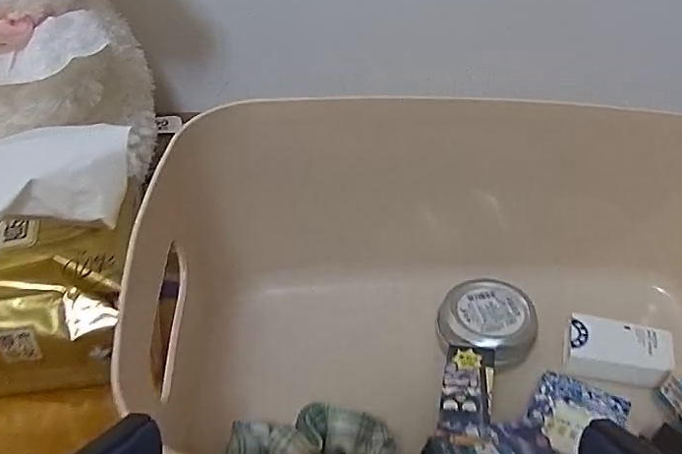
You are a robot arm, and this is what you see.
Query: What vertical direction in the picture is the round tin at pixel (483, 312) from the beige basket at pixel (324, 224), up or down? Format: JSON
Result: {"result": "down"}
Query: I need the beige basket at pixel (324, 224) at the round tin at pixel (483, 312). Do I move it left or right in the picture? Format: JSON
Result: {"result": "right"}
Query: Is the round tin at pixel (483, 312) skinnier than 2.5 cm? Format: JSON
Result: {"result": false}
